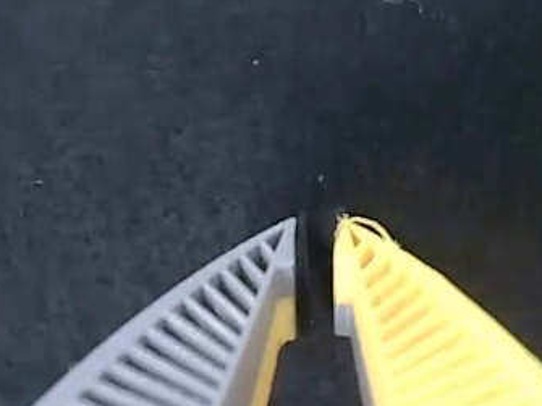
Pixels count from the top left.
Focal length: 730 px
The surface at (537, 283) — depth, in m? 0.111 m.
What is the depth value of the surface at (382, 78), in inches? 4.2 in.
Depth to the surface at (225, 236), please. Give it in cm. 11.6 cm.
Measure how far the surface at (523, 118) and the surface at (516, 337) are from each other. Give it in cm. 3.4 cm.
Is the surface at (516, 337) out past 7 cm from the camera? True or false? True.
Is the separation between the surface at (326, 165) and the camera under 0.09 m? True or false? False.
